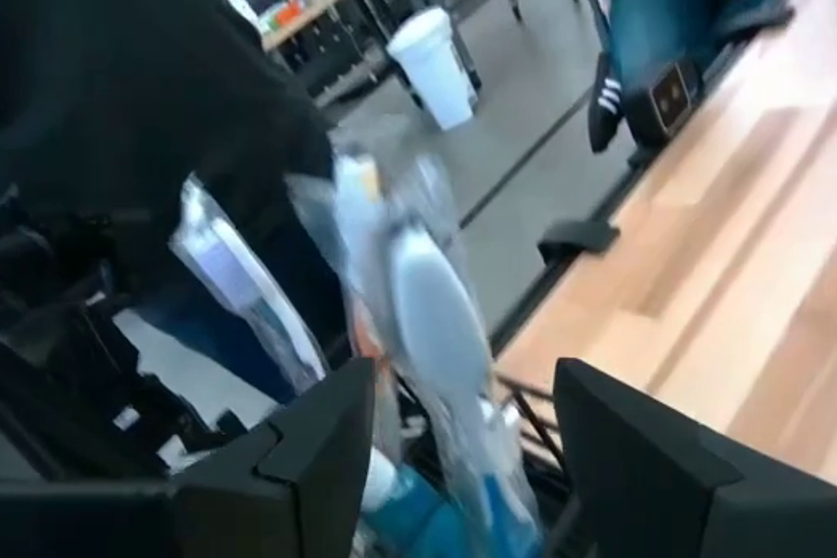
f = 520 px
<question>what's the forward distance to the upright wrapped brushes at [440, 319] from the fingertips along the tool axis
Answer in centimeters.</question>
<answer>4.8 centimeters</answer>
